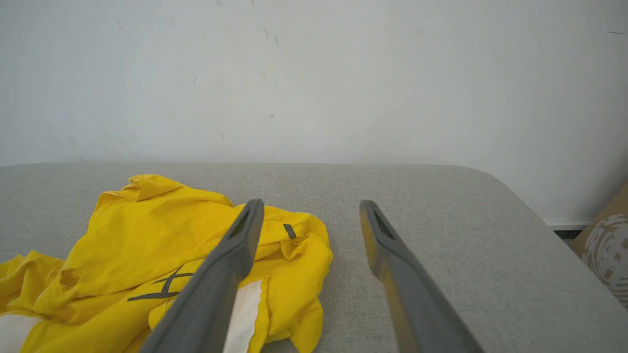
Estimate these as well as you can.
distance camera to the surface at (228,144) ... 22.8 inches.
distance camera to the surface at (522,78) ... 18.0 inches.
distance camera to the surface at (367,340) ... 8.0 inches.
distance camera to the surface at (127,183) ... 15.8 inches.
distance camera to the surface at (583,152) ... 21.1 inches.
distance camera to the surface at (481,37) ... 16.8 inches.
